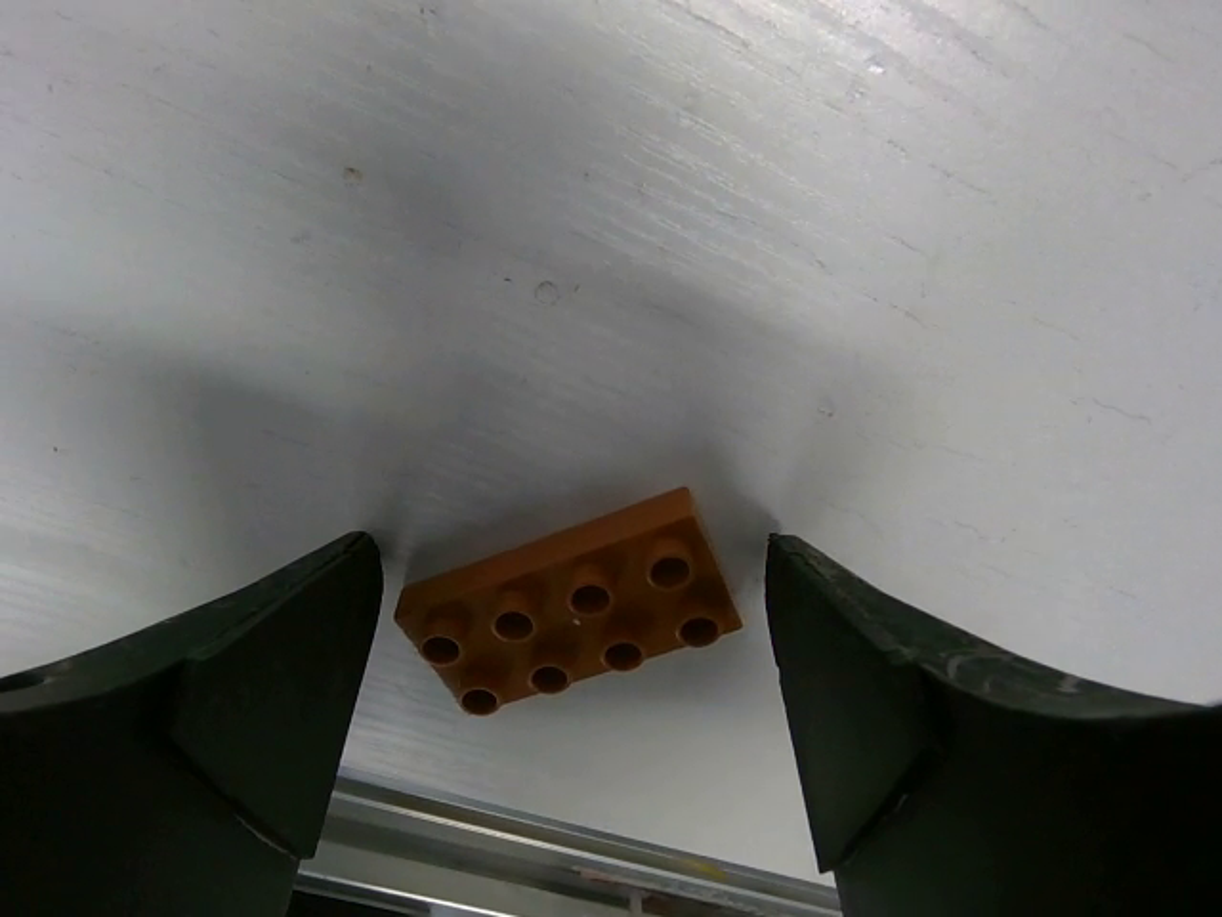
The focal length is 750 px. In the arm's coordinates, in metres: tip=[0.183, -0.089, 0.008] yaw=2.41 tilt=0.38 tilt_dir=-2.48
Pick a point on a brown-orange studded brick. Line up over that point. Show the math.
Brown-orange studded brick: at (608, 593)
Spot straight below the gripper: (569, 550)
Gap right in the picture: about 0.007 m
Gap up in the picture: about -0.002 m
Picture right, in the arm's axes = (cos(yaw), sin(yaw)) = (cos(2.41), sin(2.41)) = (-0.744, 0.668)
Picture up, in the arm's axes = (-sin(yaw), cos(yaw)) = (-0.668, -0.744)
Move = gap right * picture right + gap up * picture up = 0.007 * (-0.744, 0.668) + (-0.002) * (-0.668, -0.744) = (-0.004, 0.006) m
Target = tip + move = (0.183, -0.089) + (-0.004, 0.006) = (0.179, -0.083) m
Distance to move = sqrt((-0.004)^2 + 0.006^2) = 0.007 m
Already lined up (within 0.02 m)? 0.007 < 0.02, so yes
